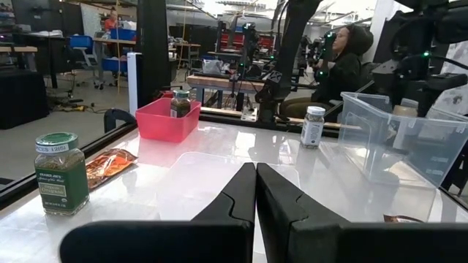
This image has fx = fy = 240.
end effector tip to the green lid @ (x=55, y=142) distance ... 29 centimeters
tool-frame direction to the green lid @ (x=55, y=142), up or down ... down
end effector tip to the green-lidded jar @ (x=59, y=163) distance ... 30 centimeters
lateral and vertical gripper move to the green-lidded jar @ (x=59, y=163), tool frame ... left by 23 centimeters, down by 8 centimeters
